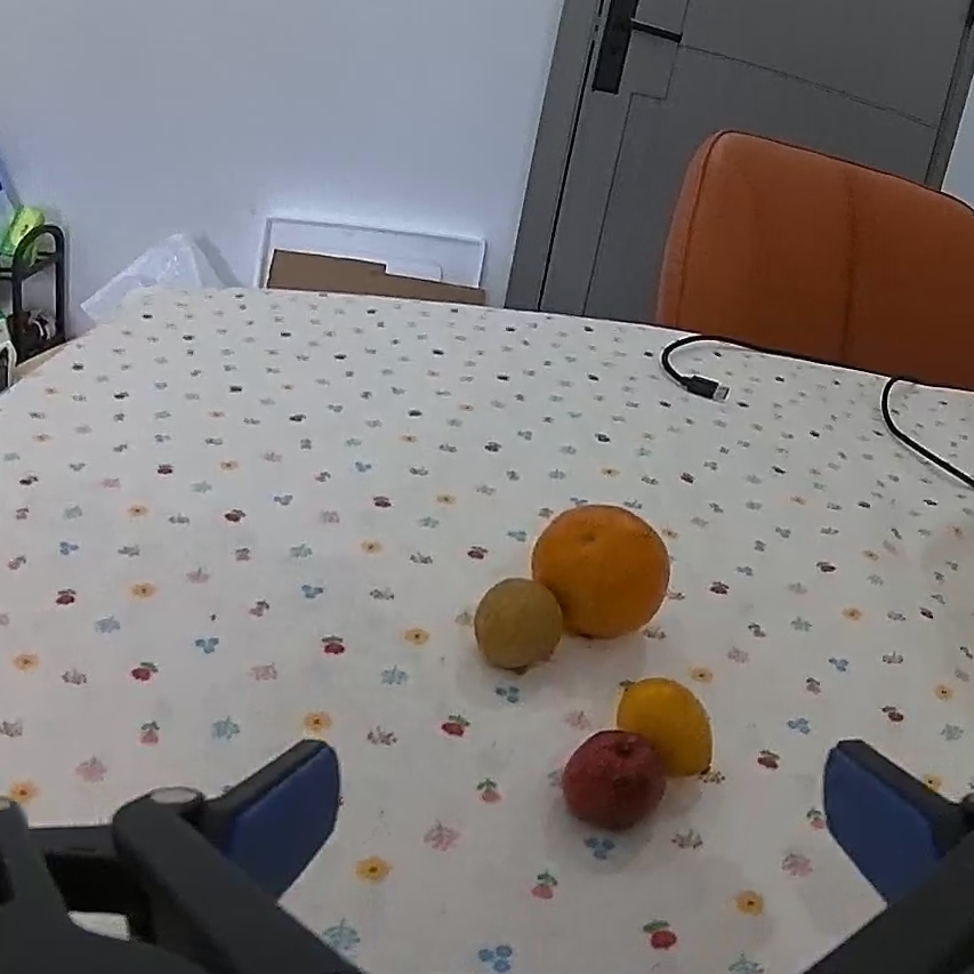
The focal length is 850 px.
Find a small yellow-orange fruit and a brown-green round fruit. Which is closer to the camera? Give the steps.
Small yellow-orange fruit: pixel (666, 724), depth: about 21.4 cm
Brown-green round fruit: pixel (518, 627), depth: about 23.8 cm
Compare the depths: 21.4 < 23.8
Closer: small yellow-orange fruit
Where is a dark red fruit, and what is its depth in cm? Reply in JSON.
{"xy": [614, 775], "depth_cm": 19.4}
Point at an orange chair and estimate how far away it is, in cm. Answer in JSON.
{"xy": [844, 265], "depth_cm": 75.1}
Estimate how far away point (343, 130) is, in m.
1.48
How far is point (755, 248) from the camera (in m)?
0.67
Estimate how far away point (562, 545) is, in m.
0.26
